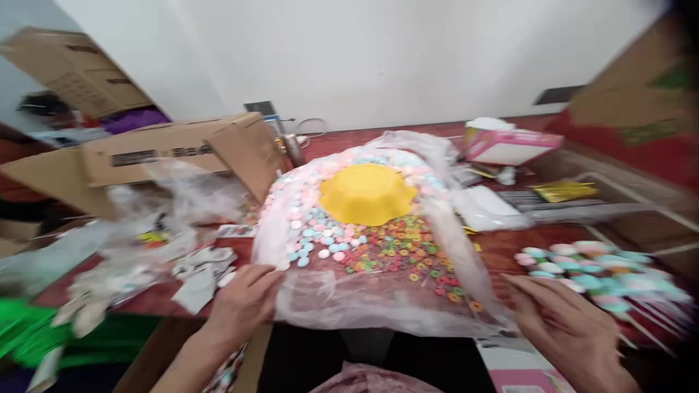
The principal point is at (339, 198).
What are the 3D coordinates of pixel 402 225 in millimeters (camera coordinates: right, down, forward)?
(148, 84, 405)

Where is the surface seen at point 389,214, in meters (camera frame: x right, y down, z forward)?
(0.119, 0.052, 0.407)

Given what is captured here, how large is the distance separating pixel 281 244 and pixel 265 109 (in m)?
1.124

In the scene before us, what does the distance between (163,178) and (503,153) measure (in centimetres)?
115.9

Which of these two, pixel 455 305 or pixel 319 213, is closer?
pixel 455 305

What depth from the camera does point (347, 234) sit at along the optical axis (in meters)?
0.425

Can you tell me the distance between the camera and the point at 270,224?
16.27 inches

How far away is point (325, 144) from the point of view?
39.35 inches

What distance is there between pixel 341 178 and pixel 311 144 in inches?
27.36

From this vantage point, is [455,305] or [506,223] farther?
[506,223]

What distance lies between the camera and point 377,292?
318mm

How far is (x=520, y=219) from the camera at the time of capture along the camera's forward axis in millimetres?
378

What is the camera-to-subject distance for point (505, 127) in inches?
22.85

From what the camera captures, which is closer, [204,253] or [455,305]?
[455,305]

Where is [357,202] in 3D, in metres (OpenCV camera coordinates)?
(0.042, 0.013, 0.394)

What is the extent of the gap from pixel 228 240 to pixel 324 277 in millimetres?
323

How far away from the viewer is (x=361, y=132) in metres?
1.168

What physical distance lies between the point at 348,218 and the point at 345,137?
86.4cm

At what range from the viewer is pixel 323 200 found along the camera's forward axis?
17.06 inches

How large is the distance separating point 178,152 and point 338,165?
0.410 meters

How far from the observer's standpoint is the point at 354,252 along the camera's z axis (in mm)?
409
